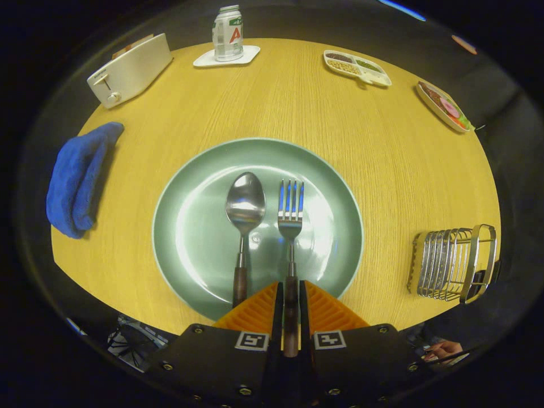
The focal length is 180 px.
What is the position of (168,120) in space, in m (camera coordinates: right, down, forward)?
(-0.163, -0.143, 0.216)

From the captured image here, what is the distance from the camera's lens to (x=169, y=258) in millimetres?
147

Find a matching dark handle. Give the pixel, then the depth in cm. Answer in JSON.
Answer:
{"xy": [241, 283], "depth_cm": 14.1}

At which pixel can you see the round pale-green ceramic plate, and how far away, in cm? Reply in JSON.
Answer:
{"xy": [192, 187], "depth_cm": 17.5}

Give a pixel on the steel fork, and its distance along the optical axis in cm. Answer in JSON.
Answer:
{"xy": [290, 226], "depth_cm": 17.3}

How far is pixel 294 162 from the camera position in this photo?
18.6 centimetres

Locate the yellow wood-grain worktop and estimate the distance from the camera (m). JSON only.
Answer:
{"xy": [323, 102], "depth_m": 0.243}

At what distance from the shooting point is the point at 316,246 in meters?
0.17

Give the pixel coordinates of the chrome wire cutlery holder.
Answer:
(453, 263)

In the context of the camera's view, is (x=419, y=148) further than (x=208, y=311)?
Yes

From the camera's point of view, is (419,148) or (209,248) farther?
(419,148)

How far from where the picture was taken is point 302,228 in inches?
7.06

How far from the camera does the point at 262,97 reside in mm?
236

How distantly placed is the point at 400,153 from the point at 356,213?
0.17 metres

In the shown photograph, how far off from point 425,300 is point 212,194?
340mm

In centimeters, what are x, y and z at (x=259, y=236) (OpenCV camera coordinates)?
(-1.2, 3.6, 17.5)

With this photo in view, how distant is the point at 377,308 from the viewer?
16.3cm

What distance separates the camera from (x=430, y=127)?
0.828 ft

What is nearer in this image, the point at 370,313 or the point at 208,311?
the point at 208,311

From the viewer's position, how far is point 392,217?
0.644 feet

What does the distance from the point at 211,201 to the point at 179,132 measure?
5.28 inches

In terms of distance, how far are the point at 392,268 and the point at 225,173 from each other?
0.24 m
